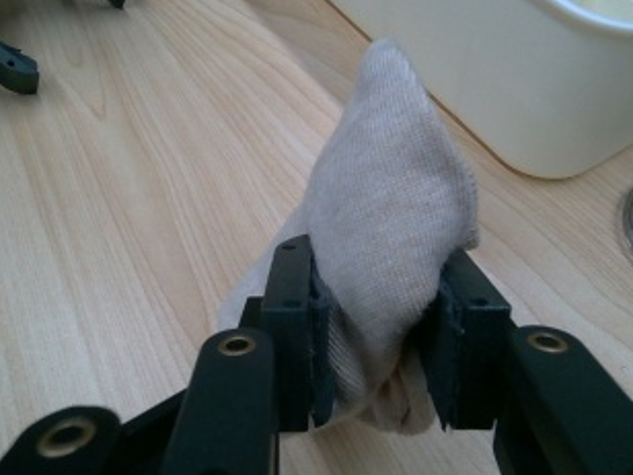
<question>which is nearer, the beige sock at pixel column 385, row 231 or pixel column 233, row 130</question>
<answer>The beige sock at pixel column 385, row 231.</answer>
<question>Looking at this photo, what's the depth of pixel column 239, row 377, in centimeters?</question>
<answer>Roughly 6.0 centimeters.</answer>
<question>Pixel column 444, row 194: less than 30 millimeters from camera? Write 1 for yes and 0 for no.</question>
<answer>0</answer>
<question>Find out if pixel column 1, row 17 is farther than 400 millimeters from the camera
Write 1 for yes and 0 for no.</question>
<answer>0</answer>
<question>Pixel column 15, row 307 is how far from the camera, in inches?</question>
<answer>Roughly 7.0 inches.</answer>
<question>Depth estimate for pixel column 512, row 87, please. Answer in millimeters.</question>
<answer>Roughly 166 millimeters.</answer>
